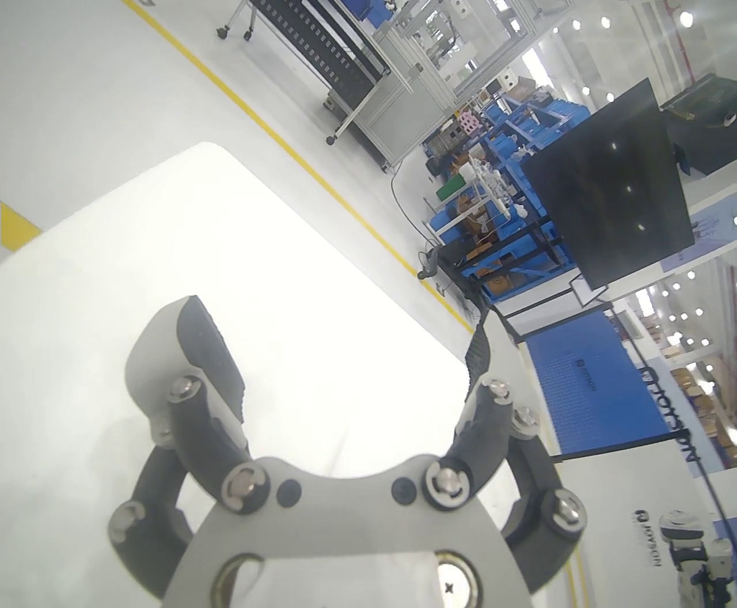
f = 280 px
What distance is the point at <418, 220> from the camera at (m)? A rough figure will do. 3.04 metres, roughly.
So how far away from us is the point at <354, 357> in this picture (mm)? 422 millimetres from the camera.
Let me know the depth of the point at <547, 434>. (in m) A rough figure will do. Its depth is about 2.72 metres.
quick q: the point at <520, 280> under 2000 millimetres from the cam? no
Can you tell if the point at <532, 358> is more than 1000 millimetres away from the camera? yes
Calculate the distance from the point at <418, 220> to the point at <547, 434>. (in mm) They're about 2615 millimetres apart.
